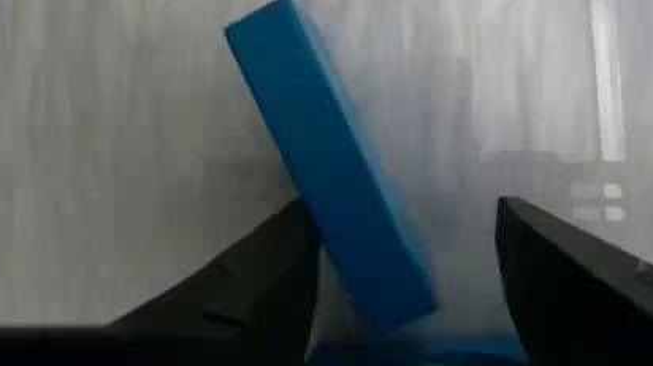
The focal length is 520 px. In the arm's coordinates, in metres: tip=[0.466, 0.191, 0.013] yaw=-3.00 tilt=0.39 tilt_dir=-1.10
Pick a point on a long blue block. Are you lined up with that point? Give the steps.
Long blue block: pixel (330, 163)
Where the gripper would land: (406, 219)
Offset right in the picture ≈ -0.012 m
Offset up in the picture ≈ 0.013 m
Picture right, in the arm's axes = (cos(yaw), sin(yaw)) = (cos(-3.00), sin(-3.00)) = (-0.990, -0.141)
Picture up, in the arm's axes = (-sin(yaw), cos(yaw)) = (0.141, -0.990)
Move = offset right · picture right + offset up · picture up = -0.012 · (-0.990, -0.141) + 0.013 · (0.141, -0.990) = (0.014, -0.011) m
New position = tip + move = (0.466, 0.191) + (0.014, -0.011) = (0.480, 0.180) m
Length of the move = √(0.014² + (-0.011)²) = 0.018 m
Lined up (within 0.02 m)? 0.018 < 0.02, so yes
